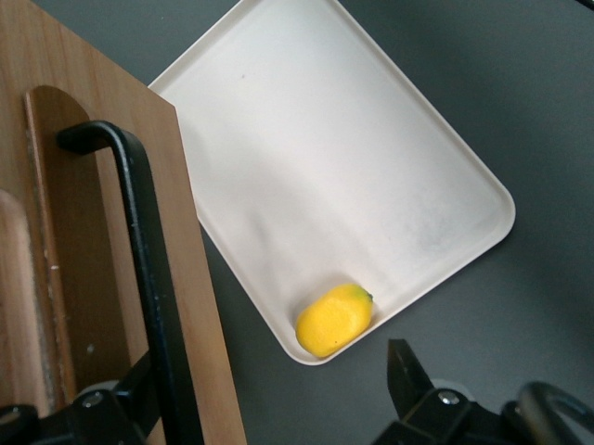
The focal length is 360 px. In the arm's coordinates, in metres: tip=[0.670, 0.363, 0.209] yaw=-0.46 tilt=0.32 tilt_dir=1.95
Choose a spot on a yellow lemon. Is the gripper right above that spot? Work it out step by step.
Yellow lemon: at (339, 315)
Going straight down, the gripper lands at: (340, 294)
Error right in the picture ≈ -0.001 m
Error up in the picture ≈ -0.018 m
Picture right, in the arm's axes = (cos(yaw), sin(yaw)) = (cos(-0.46), sin(-0.46)) = (0.896, -0.444)
Picture up, in the arm's axes = (-sin(yaw), cos(yaw)) = (0.444, 0.896)
Move = error right · picture right + error up · picture up = -0.001 · (0.896, -0.444) + (-0.018) · (0.444, 0.896) = (-0.009, -0.016) m
New position = tip + move = (0.670, 0.363) + (-0.009, -0.016) = (0.661, 0.347) m
Length of the move = √((-0.009)² + (-0.016)²) = 0.018 m
Lined up (within 0.02 m)? 0.018 < 0.02, so yes
